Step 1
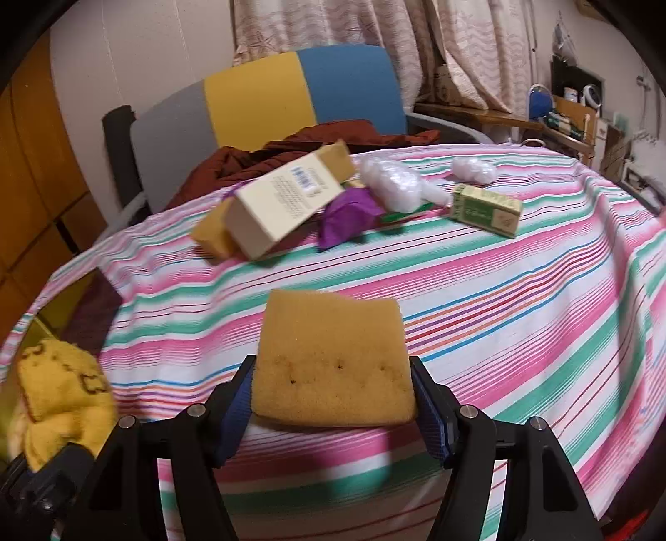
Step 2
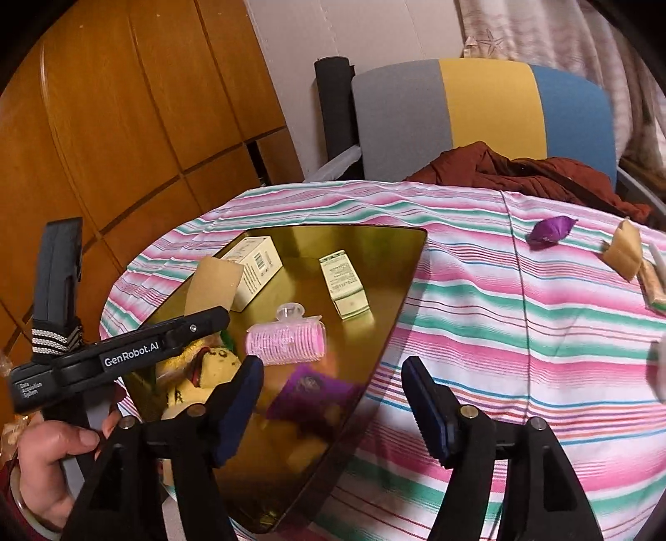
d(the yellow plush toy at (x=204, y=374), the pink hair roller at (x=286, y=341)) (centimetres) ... 6.9
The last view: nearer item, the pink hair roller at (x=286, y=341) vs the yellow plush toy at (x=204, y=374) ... yellow plush toy
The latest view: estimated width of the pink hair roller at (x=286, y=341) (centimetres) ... 6.7
